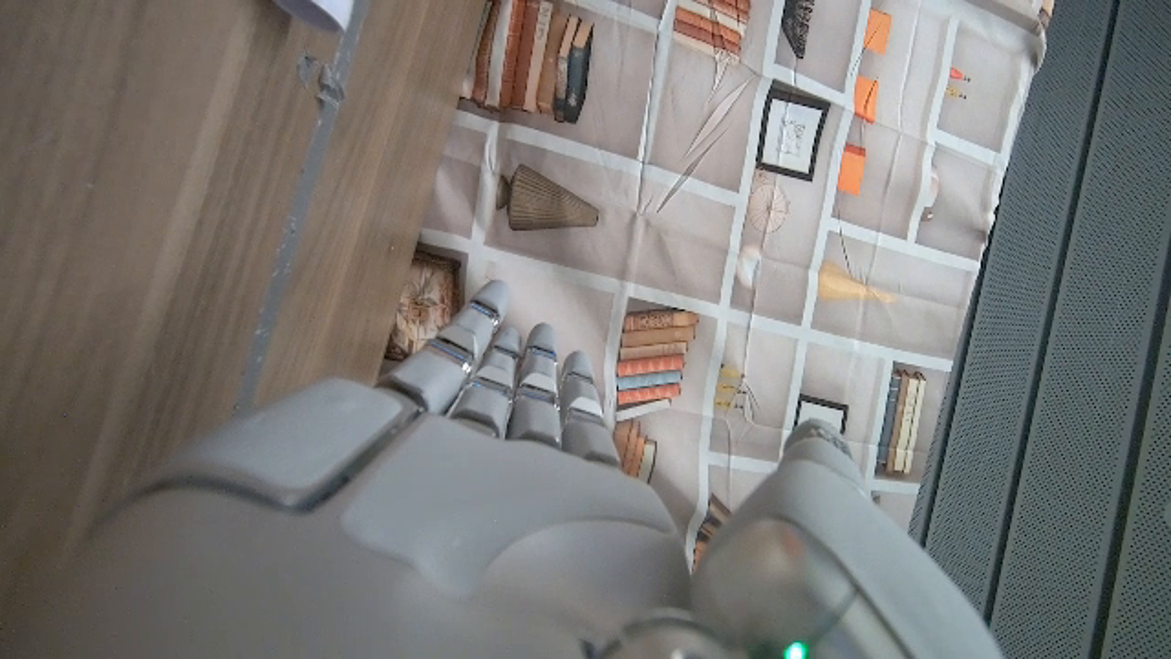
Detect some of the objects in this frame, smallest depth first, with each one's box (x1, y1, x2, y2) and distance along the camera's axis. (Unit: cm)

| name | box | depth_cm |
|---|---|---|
| bookshelf print curtain | [421, 0, 1045, 549] | 59.5 |
| gray perforated panel | [917, 0, 1109, 613] | 112.5 |

